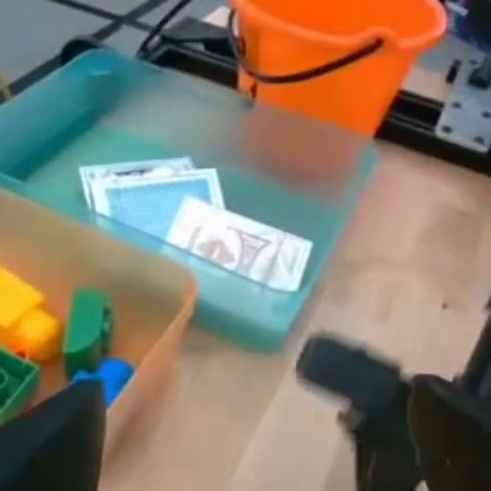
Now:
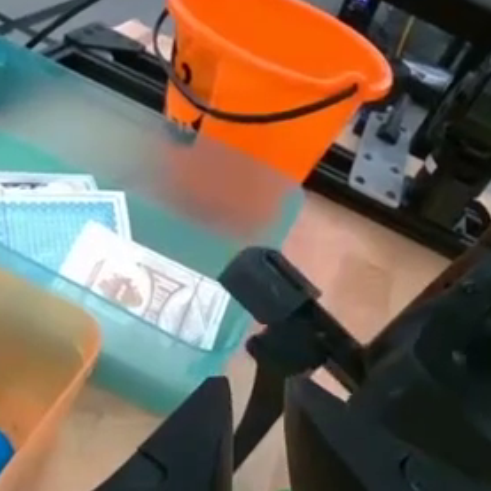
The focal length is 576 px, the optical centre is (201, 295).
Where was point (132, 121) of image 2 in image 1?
[218, 104]
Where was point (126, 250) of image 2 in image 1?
[219, 218]
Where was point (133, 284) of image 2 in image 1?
[226, 245]
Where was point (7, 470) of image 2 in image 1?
[131, 380]
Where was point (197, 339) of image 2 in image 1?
[283, 285]
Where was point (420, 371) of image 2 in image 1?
moved
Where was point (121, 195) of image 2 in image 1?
[213, 172]
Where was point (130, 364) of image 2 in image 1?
[225, 308]
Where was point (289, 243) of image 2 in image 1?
[367, 195]
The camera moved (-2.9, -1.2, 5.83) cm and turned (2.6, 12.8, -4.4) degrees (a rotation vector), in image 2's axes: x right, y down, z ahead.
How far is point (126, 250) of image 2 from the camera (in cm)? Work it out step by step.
Same point in image 1: (219, 218)
Lens distortion: small
With the camera's turn undone = (219, 218) rotated by (-2.6, -12.8, 4.4) degrees = (94, 240)
Shift in x = 94 - 126 = -32 px
Pixels from centre = 94 - 201 = -107 px
Depth = (focal length · move right - pixels from centre · move ahead) / shift = (576 · (-2.9) - (-107) · 5.83) / (-32) = (-1670.4 - (-623.81)) / (-32) = -1046.59 / (-32) = 32.7 cm
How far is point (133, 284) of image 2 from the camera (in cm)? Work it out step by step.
Same point in image 1: (226, 245)
Lens distortion: small
With the camera's turn undone = (226, 245) rotated by (-2.6, -12.8, 4.4) degrees = (99, 268)
Shift in x = 99 - 133 = -34 px
Pixels from centre = 99 - 201 = -102 px
Depth = (focal length · move right - pixels from centre · move ahead) / shift = (576 · (-2.9) - (-102) · 5.83) / (-34) = (-1670.4 - (-594.66)) / (-34) = -1075.74 / (-34) = 31.6 cm
